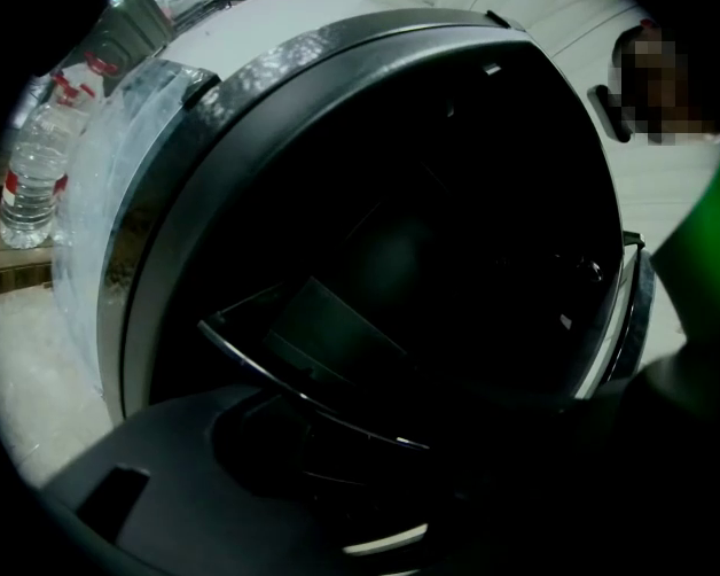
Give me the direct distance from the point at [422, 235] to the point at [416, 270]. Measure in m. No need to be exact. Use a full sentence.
A straight line from the point at [422, 235] to the point at [416, 270] would be 0.08 m long.
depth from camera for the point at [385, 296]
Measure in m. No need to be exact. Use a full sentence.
The depth at the point at [385, 296] is 0.37 m.
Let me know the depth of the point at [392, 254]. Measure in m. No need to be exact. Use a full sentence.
The z-distance from the camera to the point at [392, 254] is 0.35 m.
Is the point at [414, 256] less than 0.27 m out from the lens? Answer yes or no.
No.
